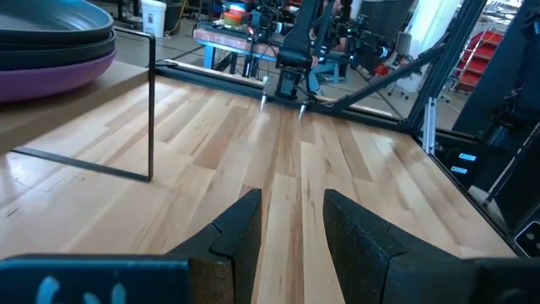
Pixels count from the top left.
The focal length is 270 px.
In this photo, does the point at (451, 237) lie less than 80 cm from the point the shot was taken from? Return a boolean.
true
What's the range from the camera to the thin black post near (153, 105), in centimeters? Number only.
30.5
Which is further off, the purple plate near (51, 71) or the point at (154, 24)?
point at (154, 24)
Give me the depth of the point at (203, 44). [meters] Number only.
1.664
